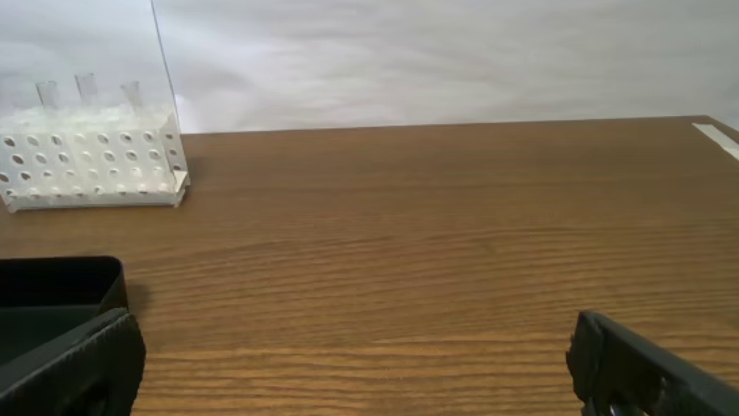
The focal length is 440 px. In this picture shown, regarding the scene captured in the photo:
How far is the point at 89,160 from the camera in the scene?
42.3 centimetres

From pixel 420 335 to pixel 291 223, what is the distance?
18.0cm

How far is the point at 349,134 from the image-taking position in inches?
23.92

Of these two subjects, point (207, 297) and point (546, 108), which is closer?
point (207, 297)

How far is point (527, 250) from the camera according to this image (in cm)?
39.5

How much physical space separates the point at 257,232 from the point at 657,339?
331 mm

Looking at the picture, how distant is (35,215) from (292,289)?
0.300m

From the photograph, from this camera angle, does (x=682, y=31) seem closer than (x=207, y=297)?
No

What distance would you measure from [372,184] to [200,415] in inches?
11.69

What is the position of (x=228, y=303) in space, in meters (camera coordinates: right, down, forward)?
(-0.108, 0.073, 0.338)

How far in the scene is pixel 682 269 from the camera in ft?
1.233

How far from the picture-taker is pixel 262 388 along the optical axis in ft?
0.905

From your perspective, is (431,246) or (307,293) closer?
(307,293)

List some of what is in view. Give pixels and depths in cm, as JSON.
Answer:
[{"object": "rack", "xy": [84, 158], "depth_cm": 42.3}, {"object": "tray", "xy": [6, 285], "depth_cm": 31.7}]

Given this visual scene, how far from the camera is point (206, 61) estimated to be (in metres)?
0.562

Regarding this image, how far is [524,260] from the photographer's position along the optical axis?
0.384m

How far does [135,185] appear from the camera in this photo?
1.449ft

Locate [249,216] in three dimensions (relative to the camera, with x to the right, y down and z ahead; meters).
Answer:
(-0.121, 0.009, 0.440)
